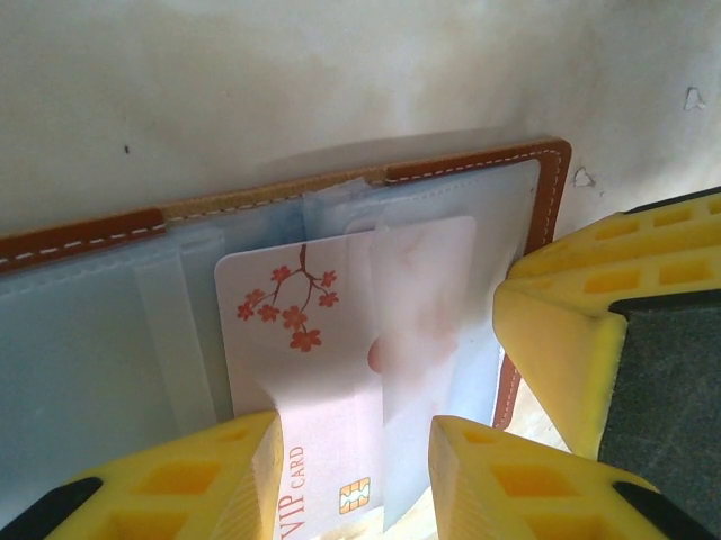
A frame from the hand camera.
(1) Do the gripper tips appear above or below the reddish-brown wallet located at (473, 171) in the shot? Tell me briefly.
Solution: The gripper tips appear below the reddish-brown wallet located at (473, 171) in the shot.
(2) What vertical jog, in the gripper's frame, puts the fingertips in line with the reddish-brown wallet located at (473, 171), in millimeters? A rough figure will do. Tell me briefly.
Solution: Nudge it 49 millimetres up.
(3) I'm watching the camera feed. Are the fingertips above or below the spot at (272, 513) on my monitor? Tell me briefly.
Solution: The fingertips appear above the spot at (272, 513) in the photo.
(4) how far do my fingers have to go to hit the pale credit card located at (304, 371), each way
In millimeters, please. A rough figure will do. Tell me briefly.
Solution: Estimate: 11 millimetres left, 10 millimetres up and 8 millimetres forward.
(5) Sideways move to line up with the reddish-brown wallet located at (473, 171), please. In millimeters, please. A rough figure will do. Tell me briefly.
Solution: Estimate: 26 millimetres right.
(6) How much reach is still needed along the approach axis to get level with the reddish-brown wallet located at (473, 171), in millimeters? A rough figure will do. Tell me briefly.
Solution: The reddish-brown wallet located at (473, 171): 32 millimetres.
